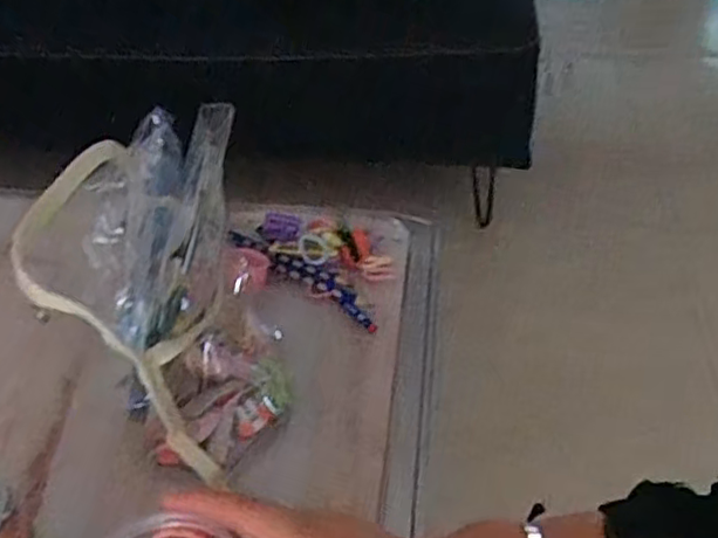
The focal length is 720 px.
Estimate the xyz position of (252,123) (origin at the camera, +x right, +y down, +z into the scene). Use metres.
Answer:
(-0.182, -0.248, 1.226)

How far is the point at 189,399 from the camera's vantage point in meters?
0.455

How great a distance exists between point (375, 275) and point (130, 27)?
847 millimetres

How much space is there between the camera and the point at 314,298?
55.5 centimetres

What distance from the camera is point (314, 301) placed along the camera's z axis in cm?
55.5

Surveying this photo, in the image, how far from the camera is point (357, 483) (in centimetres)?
45.1

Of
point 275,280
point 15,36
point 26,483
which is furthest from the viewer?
point 15,36

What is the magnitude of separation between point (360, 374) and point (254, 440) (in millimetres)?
93

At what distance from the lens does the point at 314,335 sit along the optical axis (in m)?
0.526

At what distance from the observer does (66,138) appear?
1.432 m

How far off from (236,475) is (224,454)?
0.014 meters

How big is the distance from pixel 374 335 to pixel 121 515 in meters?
0.211

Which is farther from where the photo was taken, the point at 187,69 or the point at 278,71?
the point at 187,69

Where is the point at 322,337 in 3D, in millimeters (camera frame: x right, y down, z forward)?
(-27, 50, 527)

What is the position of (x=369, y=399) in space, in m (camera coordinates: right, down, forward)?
(0.007, 0.088, 0.491)

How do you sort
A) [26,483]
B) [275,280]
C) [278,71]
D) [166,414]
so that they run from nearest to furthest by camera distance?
[166,414] → [26,483] → [275,280] → [278,71]

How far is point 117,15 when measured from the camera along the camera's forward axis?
3.947 ft

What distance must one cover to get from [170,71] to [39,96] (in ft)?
1.029

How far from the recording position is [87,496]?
1.519 feet

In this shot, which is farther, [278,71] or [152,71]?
[152,71]

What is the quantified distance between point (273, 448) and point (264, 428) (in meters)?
0.014

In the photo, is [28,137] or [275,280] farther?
[28,137]

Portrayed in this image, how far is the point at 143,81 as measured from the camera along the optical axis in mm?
1286
